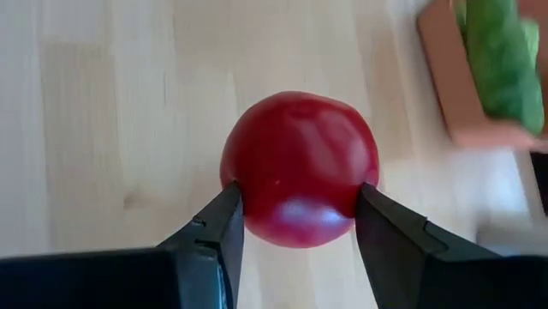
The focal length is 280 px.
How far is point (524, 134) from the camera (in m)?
0.255
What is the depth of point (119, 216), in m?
0.200
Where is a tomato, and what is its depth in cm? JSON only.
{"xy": [300, 160], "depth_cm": 9.7}
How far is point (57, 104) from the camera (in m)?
0.198
